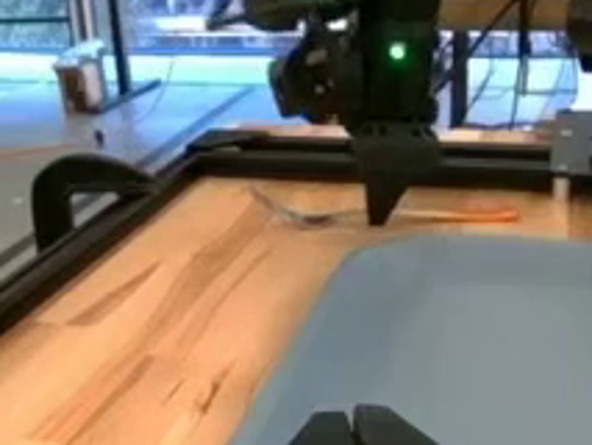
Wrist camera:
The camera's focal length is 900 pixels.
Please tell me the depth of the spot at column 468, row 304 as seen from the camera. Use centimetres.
53.8 centimetres

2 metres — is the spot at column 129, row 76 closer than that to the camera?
No

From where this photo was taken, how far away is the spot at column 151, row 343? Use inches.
20.3 inches

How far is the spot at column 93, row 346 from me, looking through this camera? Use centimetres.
51.4 centimetres

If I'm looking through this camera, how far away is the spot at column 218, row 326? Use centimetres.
53.2 centimetres

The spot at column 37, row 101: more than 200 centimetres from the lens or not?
Yes

